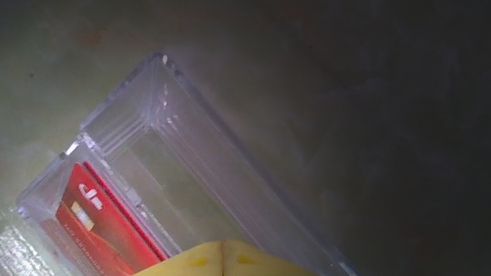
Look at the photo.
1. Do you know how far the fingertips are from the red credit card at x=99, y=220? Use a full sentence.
Distance from the claw tips to the red credit card at x=99, y=220 is estimated at 47 millimetres.
